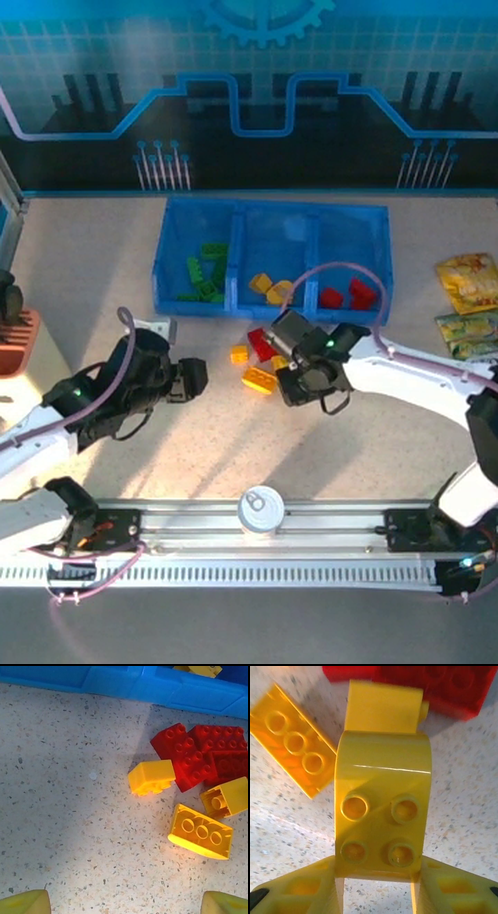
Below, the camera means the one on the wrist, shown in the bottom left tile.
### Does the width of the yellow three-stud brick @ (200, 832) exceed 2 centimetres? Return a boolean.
true

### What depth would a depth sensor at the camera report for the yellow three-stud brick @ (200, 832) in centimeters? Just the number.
24.1

